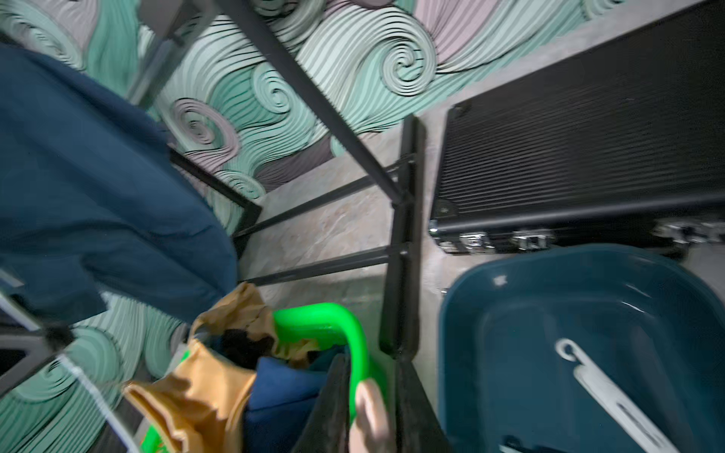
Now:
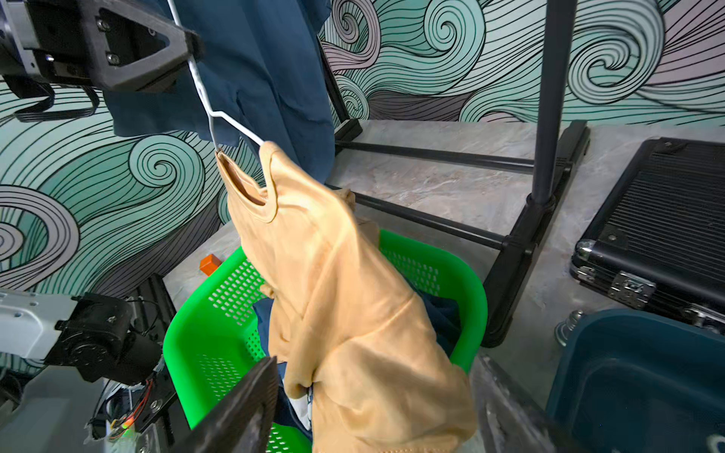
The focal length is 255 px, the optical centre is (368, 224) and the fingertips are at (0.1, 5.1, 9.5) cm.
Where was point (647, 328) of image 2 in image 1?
[490, 275]
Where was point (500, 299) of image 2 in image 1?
[397, 310]
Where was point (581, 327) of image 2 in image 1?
[446, 301]
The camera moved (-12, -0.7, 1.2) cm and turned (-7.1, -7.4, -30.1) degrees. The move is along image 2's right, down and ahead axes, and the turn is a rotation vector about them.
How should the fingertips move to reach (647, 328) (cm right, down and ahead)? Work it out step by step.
In image 1: (490, 275)
Lens distortion: small
With the camera's turn undone = (490, 275) rotated by (7.1, 7.4, 30.1) degrees = (490, 310)
Shift in x = 490 - 647 = -157 px
Pixels from centre = 490 - 368 = 122 px
Depth = (focal length * move right - pixels from centre * move ahead) / shift = (255 * (-12) - 122 * 1.2) / (-157) = (-3060 - 146.4) / (-157) = -3206.4 / (-157) = 20.4 cm
Right of the camera ≈ 22.3 cm
Down from the camera ≈ 7.9 cm
From the fingertips = (right, down, depth) - fingertips = (22.3, 7.9, 20.4) - (0.1, 5.1, 9.5) = (22.2, 2.8, 10.9) cm
Would closing now pinch that exact spot? no
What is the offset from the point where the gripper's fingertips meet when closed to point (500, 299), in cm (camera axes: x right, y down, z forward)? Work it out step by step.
In image 1: (397, 310)
Lens distortion: small
With the camera's turn undone = (397, 310) rotated by (7.1, 7.4, 30.1) degrees = (389, 289)
Shift in x = 389 - 500 = -111 px
Pixels from centre = 389 - 368 = 21 px
Depth = (focal length * move right - pixels from centre * move ahead) / shift = (255 * (-12) - 21 * 1.2) / (-111) = (-3060 - 25.2) / (-111) = -3085.2 / (-111) = 27.8 cm
Right of the camera ≈ 14.3 cm
Down from the camera ≈ 7.7 cm
From the fingertips = (right, down, depth) - fingertips = (14.3, 7.7, 27.8) - (0.1, 5.1, 9.5) = (14.2, 2.6, 18.3) cm
Would closing now pinch that exact spot? no
